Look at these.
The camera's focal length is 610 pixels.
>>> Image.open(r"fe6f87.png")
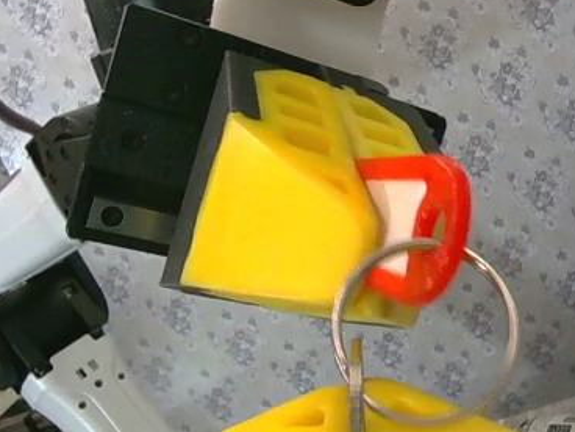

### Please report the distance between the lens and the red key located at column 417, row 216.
8.9 centimetres

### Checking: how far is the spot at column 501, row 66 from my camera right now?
64.3 centimetres

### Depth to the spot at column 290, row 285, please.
10.6 centimetres

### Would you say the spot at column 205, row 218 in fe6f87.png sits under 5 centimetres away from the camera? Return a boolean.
false

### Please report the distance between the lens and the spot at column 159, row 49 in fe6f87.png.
15.8 centimetres

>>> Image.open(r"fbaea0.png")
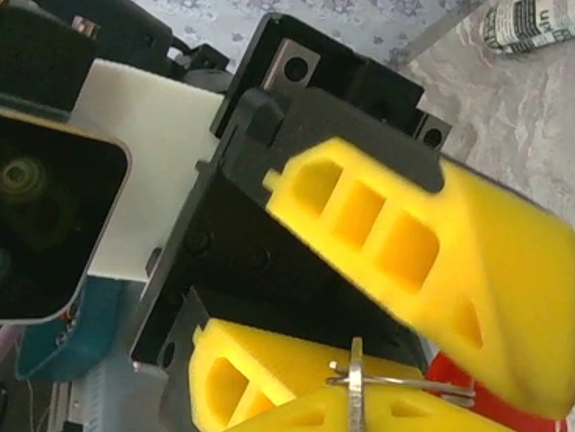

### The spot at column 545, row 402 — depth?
8.5 centimetres

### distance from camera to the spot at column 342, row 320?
16.6 centimetres

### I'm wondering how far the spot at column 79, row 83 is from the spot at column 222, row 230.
4.6 centimetres

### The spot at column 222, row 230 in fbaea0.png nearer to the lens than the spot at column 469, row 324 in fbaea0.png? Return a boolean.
false

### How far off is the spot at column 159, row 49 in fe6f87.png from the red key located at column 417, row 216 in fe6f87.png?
9.6 centimetres

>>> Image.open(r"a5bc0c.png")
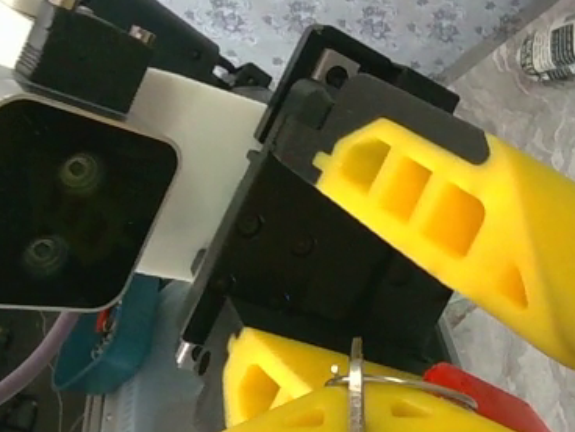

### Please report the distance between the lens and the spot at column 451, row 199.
10.5 centimetres

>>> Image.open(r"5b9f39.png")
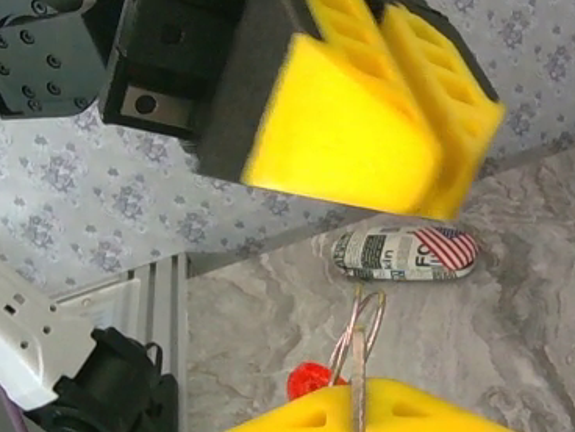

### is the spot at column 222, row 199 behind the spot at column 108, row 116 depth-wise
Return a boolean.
true

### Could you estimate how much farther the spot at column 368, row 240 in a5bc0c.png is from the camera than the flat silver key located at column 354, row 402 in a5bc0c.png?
8.6 centimetres

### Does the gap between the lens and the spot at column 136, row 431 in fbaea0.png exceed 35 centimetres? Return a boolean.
true

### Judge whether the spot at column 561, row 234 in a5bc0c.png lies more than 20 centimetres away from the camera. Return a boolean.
false

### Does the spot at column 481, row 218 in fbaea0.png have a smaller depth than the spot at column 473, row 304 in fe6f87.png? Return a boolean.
true

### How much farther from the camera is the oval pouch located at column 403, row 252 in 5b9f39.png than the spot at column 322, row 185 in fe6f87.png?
54.4 centimetres

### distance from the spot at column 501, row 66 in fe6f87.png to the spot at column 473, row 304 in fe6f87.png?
28.3 centimetres

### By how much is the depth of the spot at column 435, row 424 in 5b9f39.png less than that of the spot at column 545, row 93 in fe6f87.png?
56.8 centimetres

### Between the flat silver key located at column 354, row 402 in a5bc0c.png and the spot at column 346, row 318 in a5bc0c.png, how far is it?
9.2 centimetres

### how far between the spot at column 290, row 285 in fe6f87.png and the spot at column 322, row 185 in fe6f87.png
1.8 centimetres

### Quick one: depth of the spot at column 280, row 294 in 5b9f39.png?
70.7 centimetres

